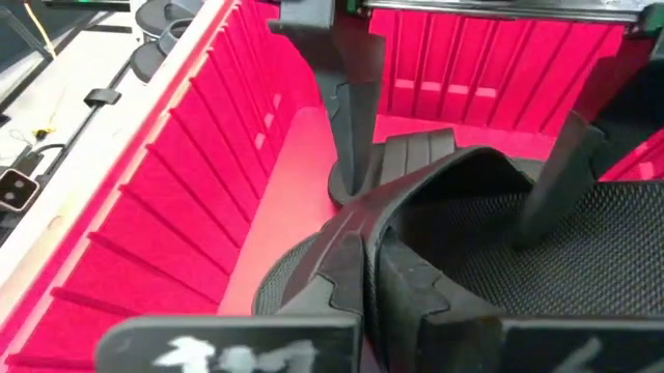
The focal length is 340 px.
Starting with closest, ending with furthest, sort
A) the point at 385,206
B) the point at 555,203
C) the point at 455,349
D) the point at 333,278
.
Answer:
the point at 455,349
the point at 333,278
the point at 385,206
the point at 555,203

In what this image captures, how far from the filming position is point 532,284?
0.13 m

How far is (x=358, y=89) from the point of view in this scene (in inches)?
5.41

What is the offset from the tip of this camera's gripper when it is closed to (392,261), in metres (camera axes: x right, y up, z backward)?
(0.003, 0.001, 0.029)

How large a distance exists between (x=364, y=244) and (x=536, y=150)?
1.113 feet

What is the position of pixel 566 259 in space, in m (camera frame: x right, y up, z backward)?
(0.091, -0.027, -0.130)

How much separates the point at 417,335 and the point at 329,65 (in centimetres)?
10.5

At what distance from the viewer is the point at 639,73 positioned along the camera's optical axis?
0.09 metres

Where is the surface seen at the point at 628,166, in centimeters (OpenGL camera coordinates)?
(26.0, 2.1, -29.4)

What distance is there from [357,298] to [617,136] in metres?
0.10

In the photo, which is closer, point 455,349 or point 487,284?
point 455,349

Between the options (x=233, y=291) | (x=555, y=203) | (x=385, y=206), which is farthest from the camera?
(x=233, y=291)

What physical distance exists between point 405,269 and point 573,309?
8.9cm

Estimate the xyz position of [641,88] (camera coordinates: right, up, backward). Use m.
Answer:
(0.087, 0.029, -0.094)

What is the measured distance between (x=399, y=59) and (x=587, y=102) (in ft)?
0.79

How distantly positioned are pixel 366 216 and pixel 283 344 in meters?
0.07

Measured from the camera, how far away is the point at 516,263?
135mm

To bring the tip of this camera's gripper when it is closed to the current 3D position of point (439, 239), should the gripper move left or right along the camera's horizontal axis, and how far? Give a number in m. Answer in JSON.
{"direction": "right", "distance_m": 0.036}

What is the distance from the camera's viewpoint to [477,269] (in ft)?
0.45

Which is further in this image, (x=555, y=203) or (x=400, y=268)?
(x=555, y=203)

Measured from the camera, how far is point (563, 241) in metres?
0.13

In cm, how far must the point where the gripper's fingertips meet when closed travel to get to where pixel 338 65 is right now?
7.0

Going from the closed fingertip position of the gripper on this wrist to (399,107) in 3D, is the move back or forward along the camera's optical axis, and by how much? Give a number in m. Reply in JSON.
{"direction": "forward", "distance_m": 0.272}

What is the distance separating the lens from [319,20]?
0.387 ft

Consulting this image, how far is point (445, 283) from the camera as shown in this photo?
0.07 metres

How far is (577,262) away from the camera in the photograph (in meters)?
0.13

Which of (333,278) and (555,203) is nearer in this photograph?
(333,278)
